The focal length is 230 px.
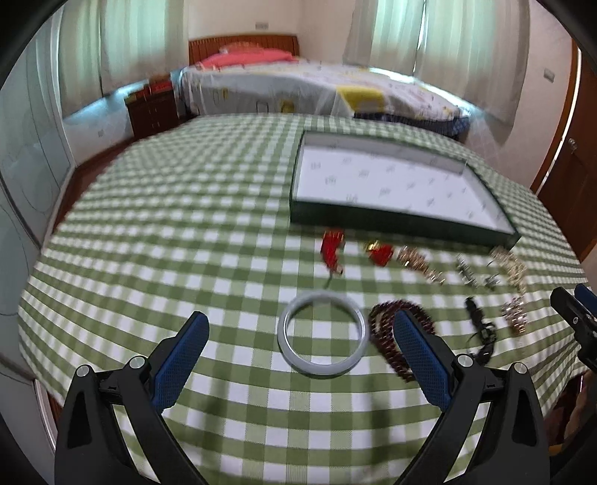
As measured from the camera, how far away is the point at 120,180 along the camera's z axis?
1.003ft

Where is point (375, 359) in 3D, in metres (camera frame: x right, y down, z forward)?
(0.056, 0.083, 0.153)

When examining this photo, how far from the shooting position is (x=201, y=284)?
189mm

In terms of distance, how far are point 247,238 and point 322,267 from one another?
81 millimetres

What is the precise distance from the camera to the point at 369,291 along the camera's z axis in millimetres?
194

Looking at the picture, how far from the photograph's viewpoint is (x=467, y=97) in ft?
3.42

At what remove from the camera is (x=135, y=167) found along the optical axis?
1.099 ft

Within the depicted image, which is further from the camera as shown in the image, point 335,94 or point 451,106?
point 451,106

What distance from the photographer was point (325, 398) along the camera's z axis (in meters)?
0.13

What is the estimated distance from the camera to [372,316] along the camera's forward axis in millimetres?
173

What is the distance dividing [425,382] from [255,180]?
0.29 m

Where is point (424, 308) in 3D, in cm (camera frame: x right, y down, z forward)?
(11.2, 5.4, 18.2)

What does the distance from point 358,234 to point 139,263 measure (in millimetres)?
236

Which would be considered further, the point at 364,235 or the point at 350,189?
the point at 350,189

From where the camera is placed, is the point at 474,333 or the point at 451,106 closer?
the point at 474,333

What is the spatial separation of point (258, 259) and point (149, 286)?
0.368 feet

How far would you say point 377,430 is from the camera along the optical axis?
0.12 m

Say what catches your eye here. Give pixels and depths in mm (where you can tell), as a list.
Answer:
- wooden nightstand [153, 108]: 1390 mm
- dark green tray [392, 220]: 222 mm
- pale bangle [322, 334]
- bed [317, 90]: 587 mm
